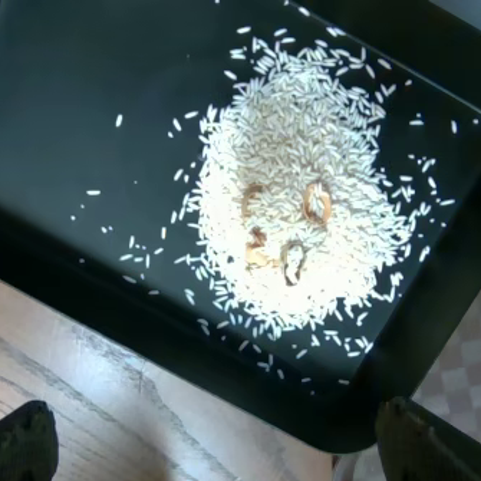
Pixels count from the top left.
The photo places the shallow black tray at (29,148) at a depth of 23.8 centimeters.
Aiming the tool tip at the shallow black tray without moving forward requires 9.3 centimeters left and 1.8 centimeters up.
